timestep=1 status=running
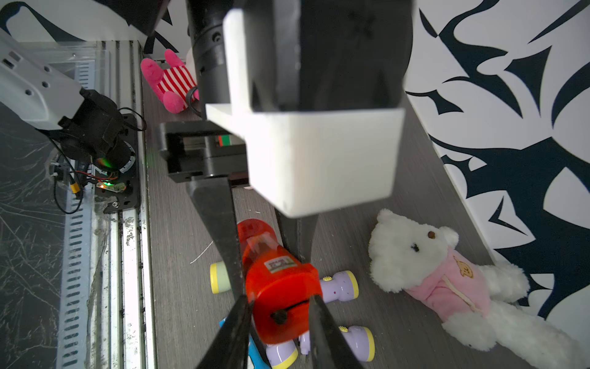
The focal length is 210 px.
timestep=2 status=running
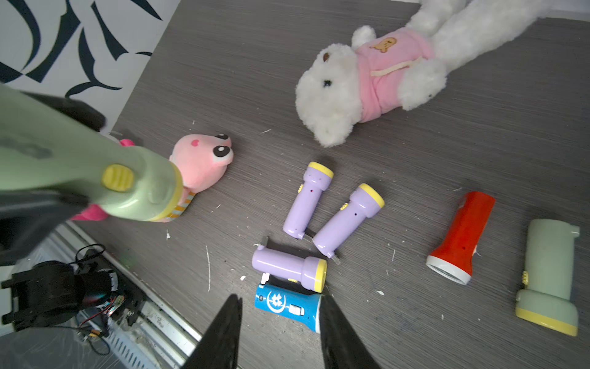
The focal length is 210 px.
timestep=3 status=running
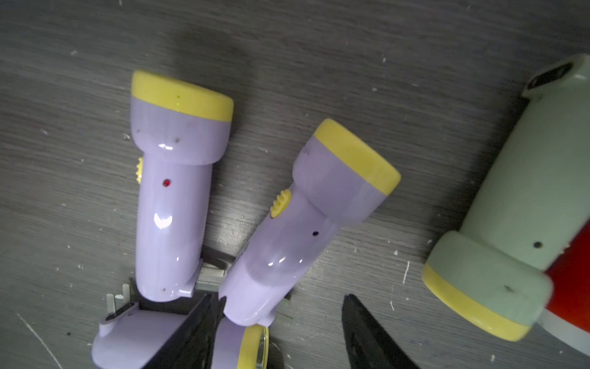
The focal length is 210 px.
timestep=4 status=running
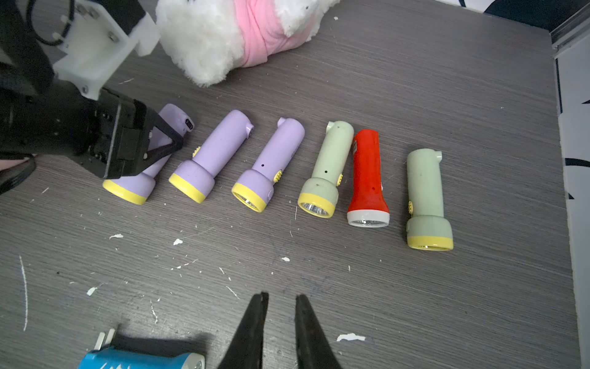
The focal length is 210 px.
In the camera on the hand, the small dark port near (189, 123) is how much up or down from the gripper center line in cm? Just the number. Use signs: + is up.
+3.3
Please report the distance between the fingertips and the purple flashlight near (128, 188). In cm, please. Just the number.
23.3
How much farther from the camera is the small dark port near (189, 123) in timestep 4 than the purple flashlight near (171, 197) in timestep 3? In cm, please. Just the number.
18.0
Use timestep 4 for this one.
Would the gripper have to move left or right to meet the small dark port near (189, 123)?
left
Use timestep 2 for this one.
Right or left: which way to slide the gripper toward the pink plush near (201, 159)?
left
